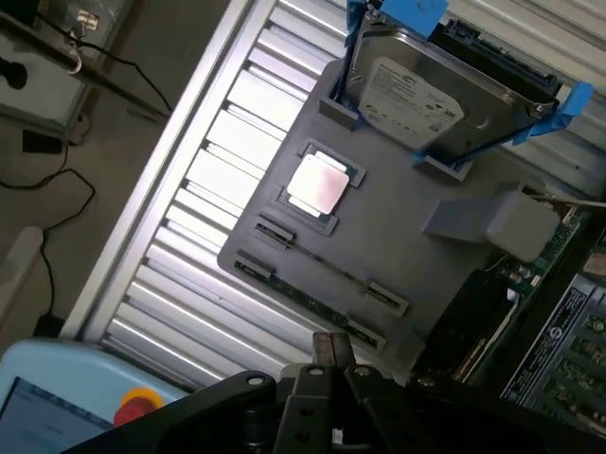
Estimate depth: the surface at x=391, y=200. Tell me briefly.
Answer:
In camera coordinates, the surface at x=391, y=200 has a depth of 0.323 m.
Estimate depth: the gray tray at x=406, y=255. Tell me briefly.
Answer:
In camera coordinates, the gray tray at x=406, y=255 has a depth of 0.325 m.
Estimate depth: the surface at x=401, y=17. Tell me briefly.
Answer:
In camera coordinates, the surface at x=401, y=17 has a depth of 0.166 m.
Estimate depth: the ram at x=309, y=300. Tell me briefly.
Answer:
In camera coordinates, the ram at x=309, y=300 has a depth of 0.323 m.
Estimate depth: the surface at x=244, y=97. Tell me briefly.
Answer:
In camera coordinates, the surface at x=244, y=97 has a depth of 0.331 m.
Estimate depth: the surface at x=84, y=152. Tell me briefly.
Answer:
In camera coordinates, the surface at x=84, y=152 has a depth of 1.193 m.
